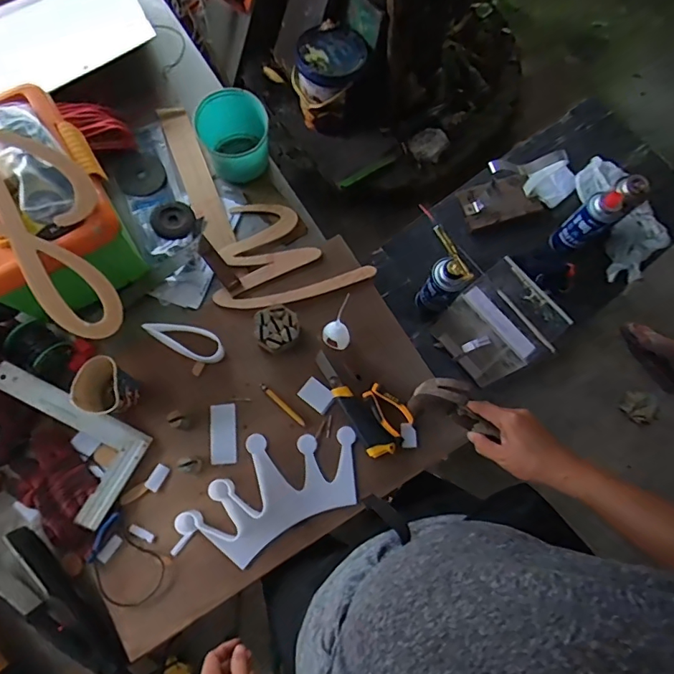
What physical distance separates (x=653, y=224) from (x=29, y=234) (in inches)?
47.53

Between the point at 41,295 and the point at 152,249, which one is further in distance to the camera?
the point at 152,249

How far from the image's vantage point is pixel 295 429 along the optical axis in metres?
0.755

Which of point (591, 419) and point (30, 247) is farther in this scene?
point (591, 419)

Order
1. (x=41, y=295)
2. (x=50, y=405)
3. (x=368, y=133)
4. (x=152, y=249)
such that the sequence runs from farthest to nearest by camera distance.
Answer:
(x=368, y=133) > (x=152, y=249) > (x=50, y=405) > (x=41, y=295)

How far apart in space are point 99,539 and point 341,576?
1.181 ft

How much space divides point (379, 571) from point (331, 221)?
52.43 inches

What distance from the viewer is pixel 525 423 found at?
23.40 inches

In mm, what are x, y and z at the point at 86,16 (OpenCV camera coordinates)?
(-478, -611, 905)

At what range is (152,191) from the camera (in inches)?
33.91

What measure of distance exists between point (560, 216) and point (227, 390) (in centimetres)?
84.8

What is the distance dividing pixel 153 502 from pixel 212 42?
1569 millimetres

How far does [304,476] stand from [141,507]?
0.815ft

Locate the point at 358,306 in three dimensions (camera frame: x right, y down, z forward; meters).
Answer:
(0.036, -0.052, 0.805)

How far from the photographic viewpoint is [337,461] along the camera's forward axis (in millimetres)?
744

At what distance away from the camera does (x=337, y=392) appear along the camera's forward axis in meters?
0.762

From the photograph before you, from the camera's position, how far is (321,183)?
1602 mm

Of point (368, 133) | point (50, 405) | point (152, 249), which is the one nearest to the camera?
point (50, 405)

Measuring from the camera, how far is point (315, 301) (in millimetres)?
814

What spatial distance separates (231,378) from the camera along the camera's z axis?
775 millimetres

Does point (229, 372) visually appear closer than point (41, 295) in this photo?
No

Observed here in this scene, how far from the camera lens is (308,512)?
71.3 cm

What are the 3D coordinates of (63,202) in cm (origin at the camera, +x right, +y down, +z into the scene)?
(-37.3, -18.3, 64.6)
